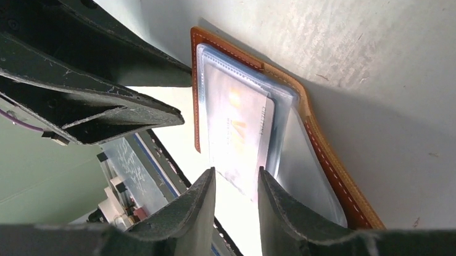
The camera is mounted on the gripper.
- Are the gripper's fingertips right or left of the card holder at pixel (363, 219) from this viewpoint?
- left
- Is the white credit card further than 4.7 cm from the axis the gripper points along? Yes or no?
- no
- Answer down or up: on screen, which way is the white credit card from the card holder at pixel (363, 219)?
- up
